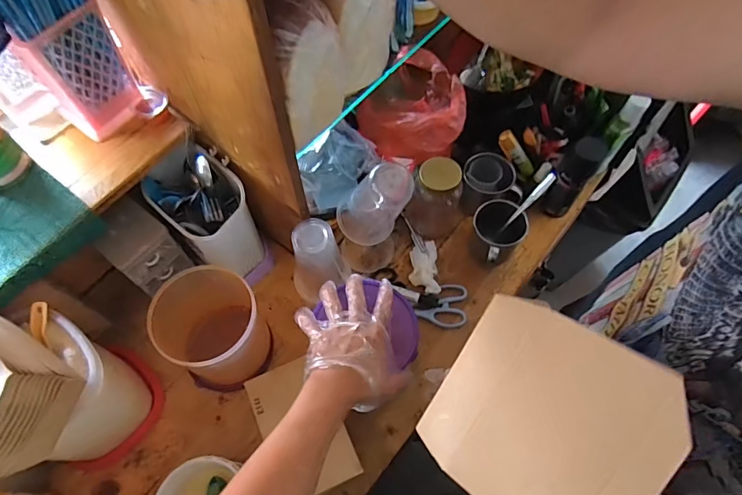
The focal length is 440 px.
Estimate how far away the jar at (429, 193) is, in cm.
72.5
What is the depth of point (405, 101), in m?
0.698
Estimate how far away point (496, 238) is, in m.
0.696
